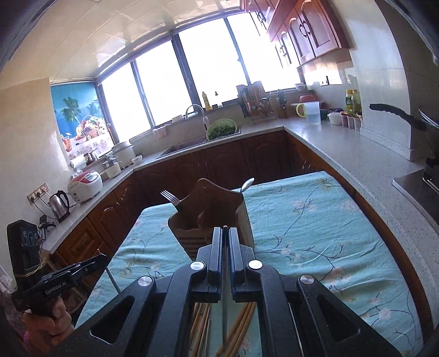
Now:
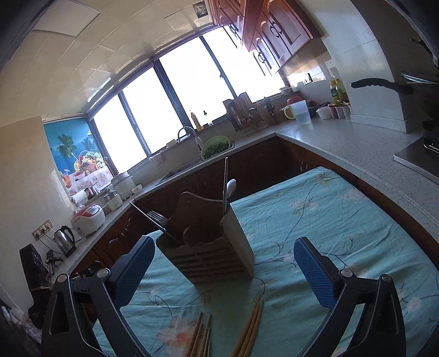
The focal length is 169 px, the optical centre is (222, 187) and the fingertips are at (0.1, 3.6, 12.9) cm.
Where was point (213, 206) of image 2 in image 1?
[229, 196]
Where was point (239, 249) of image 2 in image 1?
[246, 238]
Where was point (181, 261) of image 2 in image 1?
[189, 242]
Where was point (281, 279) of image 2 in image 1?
[277, 269]
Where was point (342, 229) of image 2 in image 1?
[335, 235]
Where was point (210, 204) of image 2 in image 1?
[226, 193]
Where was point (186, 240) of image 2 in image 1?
[199, 224]
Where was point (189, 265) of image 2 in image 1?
[196, 247]
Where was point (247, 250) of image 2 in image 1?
[251, 239]
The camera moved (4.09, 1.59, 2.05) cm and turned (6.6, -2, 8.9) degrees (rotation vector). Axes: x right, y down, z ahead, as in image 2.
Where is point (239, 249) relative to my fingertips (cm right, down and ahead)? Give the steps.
In image 1: (246, 238)
Lens distortion: small
Corrected for the turn = (246, 238) rotated by (-6.6, 2, -8.9) degrees = (263, 255)
Shift in x = 263 - 239 = 24 px
Pixels from centre = 263 - 222 = 41 px
Depth = (focal length * move right - pixels from centre * move ahead) / shift = (169 * 4.09 - 41 * 2.05) / 24 = (691.21 - 84.05) / 24 = 607.16 / 24 = 25.3 cm
Right of the camera: about 2.6 cm
Down from the camera: about 9.7 cm
Offset = (right, down, depth) - fingertips = (2.6, 9.7, 25.3) - (0.1, 3.6, 12.9) = (2.5, 6.1, 12.4) cm
Would the fingertips close on that exact spot? no
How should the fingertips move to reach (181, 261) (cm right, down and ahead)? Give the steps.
In image 1: (189, 242)
Lens distortion: too large to triangulate
Estimated depth: about 28.1 cm
Right of the camera: about -7.5 cm
Down from the camera: about 13.4 cm
Offset = (right, down, depth) - fingertips = (-7.5, 13.4, 28.1) - (0.1, 3.6, 12.9) = (-7.6, 9.8, 15.2) cm
Would the fingertips close on that exact spot? no
